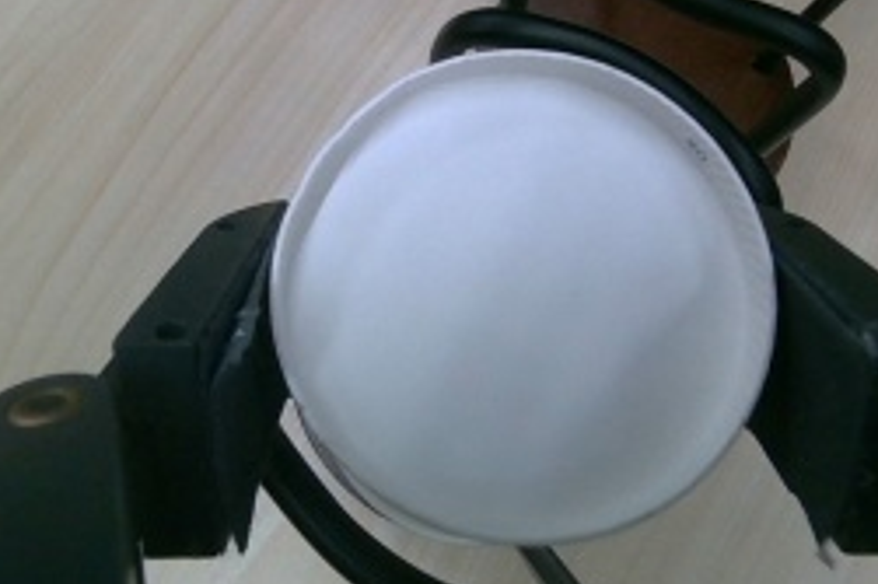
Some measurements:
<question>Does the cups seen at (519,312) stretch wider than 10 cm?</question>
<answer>Nope.</answer>
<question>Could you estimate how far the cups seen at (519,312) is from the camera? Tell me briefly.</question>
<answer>It's about 8.0 cm away.</answer>
